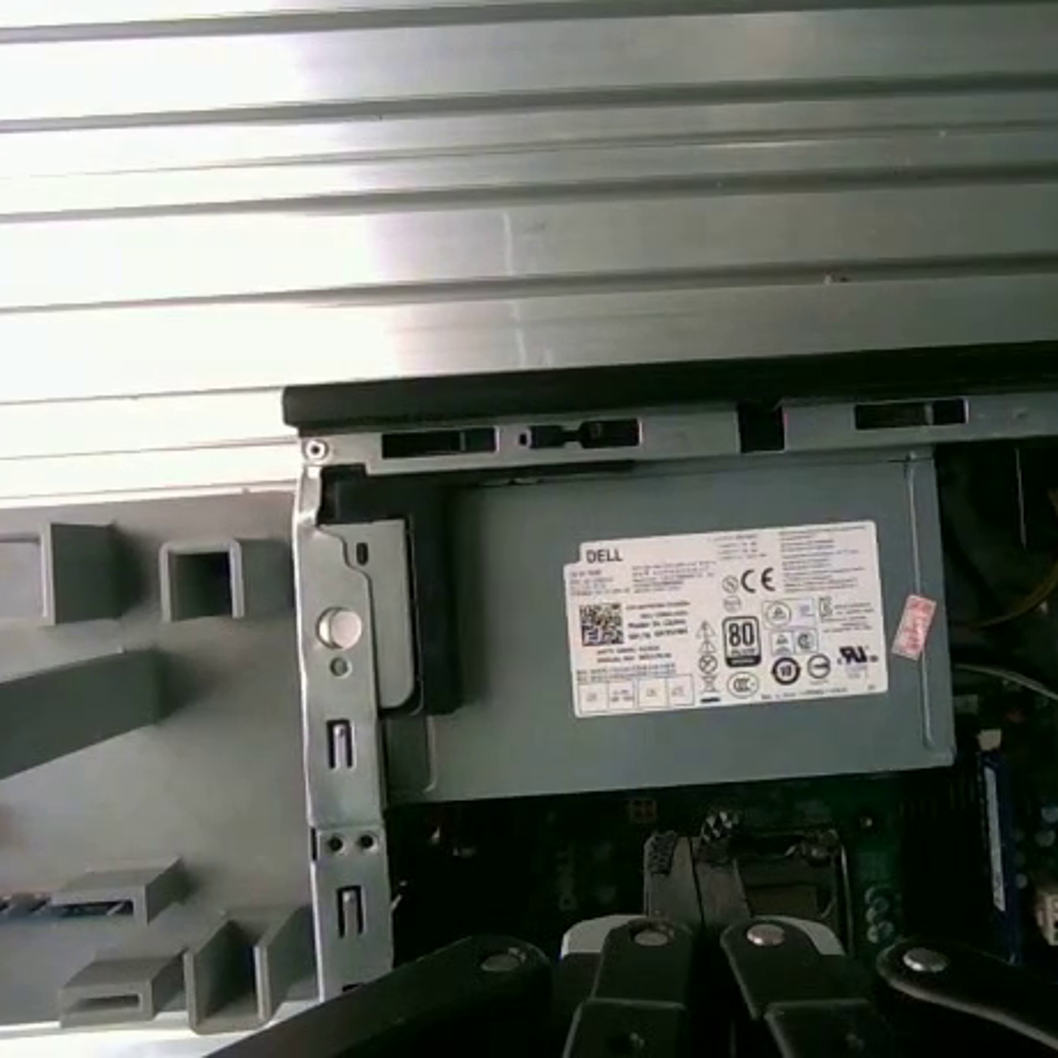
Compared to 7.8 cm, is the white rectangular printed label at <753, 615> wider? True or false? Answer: false
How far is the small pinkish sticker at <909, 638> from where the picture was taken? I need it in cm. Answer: 22.4 cm
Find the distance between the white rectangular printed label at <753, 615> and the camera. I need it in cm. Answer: 22.4 cm
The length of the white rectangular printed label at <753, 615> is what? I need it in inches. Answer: 3.0 in
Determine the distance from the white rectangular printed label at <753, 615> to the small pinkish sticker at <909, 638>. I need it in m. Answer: 0.039 m
